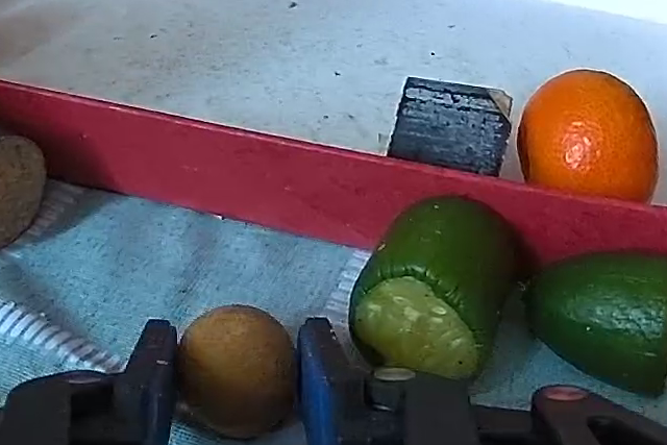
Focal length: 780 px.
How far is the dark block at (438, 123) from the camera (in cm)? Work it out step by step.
Real size: about 3.0 cm
Edges: (397, 115), (511, 137)
Size in pixels = sqrt((511 - 397)^2 + (137 - 115)^2) = 116 px
Distance = focal length * real size / size in pixels = 780 * 3.0 / 116 = 20.2 cm
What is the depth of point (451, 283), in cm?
15.3
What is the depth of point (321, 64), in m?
0.277
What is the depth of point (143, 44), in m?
0.291
